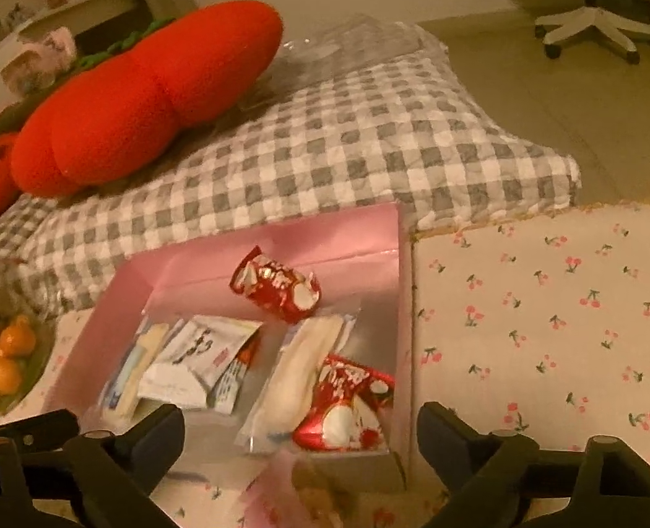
- Give a pixel on any wrapped snacks, and its distance along the optical axis in mm.
- <339, 403>, 221 mm
- Which is closer: the surface at <112, 362>, the surface at <444, 367>?
- the surface at <444, 367>
